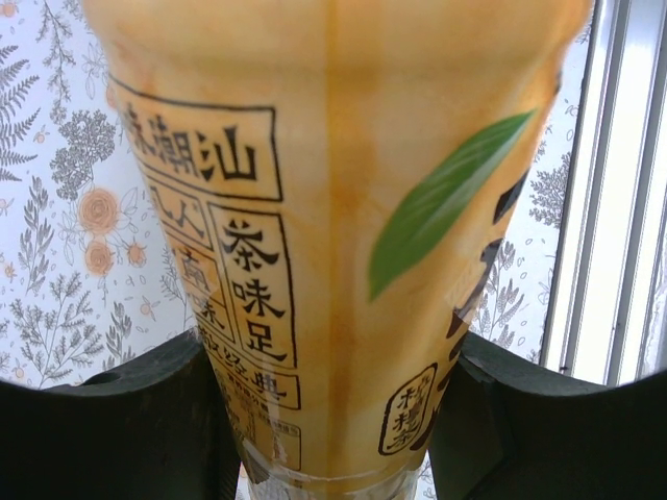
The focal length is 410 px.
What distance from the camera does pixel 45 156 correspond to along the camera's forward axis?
1.222 ft

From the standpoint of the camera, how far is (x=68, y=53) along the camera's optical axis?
36.6cm

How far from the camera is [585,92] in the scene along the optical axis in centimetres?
28.7

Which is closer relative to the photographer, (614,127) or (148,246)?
(614,127)

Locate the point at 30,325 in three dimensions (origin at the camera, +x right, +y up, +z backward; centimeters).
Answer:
(-28.0, -7.0, -37.8)

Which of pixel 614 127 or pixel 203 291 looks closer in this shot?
pixel 203 291

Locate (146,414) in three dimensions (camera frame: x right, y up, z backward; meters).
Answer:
(-0.029, -0.026, -0.064)

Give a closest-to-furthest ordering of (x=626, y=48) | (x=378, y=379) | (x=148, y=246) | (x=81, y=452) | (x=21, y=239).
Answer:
(x=81, y=452)
(x=378, y=379)
(x=626, y=48)
(x=148, y=246)
(x=21, y=239)

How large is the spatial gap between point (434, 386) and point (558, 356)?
0.856 ft

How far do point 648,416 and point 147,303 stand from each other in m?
0.369

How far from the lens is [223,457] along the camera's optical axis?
98 millimetres

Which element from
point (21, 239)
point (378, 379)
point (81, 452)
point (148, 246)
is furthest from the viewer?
point (21, 239)

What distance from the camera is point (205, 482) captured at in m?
0.088

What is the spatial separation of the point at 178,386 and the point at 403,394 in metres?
0.042

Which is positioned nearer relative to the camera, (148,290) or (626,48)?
(626,48)

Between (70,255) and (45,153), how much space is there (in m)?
0.098

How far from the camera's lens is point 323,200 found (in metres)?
0.054

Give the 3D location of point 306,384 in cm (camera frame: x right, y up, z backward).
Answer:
(-0.4, -2.3, -7.1)

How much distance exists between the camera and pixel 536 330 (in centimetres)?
29.6

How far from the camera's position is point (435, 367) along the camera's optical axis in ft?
0.252

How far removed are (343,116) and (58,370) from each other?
0.430 metres

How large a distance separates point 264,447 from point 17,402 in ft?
0.183

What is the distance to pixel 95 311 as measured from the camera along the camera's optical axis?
1.197ft
